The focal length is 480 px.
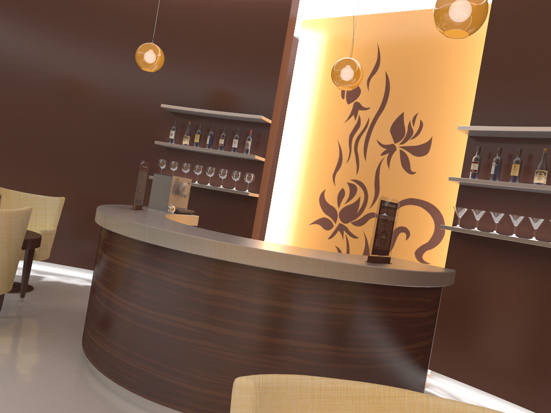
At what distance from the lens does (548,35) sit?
3.93 metres

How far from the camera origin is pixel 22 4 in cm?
598

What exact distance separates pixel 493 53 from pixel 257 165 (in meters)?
2.68

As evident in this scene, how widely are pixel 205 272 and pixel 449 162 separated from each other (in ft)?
11.2

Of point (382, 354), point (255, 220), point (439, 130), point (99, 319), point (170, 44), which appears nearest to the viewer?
point (382, 354)

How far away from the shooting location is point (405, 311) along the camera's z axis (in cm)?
297

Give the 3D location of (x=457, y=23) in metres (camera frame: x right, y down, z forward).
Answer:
(1.02, -1.02, 2.66)

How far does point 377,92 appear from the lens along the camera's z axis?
5.66 metres

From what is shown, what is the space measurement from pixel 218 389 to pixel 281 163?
13.2ft

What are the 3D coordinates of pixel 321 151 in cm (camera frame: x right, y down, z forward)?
(58, -69, 602)

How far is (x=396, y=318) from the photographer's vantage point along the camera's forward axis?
292 cm

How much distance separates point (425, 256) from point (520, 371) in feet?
5.31

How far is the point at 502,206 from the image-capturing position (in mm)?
4036

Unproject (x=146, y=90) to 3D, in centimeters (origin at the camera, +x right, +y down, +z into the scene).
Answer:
(-162, -146, 599)

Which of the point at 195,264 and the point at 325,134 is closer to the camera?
the point at 195,264

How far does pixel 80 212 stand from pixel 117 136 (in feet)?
3.51

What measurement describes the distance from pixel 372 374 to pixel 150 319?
1.36 m

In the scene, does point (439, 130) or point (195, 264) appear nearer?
point (195, 264)

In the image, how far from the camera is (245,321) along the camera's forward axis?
2.68 m

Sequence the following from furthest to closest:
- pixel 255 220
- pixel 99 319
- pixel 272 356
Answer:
pixel 255 220 > pixel 99 319 > pixel 272 356

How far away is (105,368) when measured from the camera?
305 cm

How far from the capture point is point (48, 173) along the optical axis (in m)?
6.06

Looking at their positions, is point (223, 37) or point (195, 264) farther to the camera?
point (223, 37)
